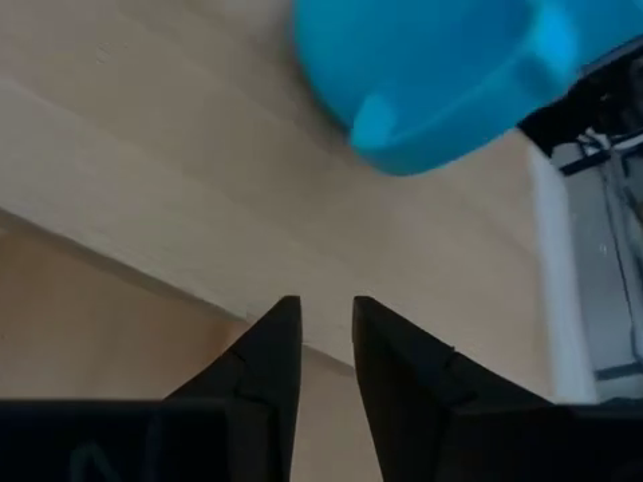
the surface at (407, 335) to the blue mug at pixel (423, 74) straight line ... 0.08 meters
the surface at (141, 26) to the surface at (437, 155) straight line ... 0.09 meters
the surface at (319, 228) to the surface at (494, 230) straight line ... 0.12 meters
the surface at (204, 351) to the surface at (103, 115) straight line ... 0.19 meters
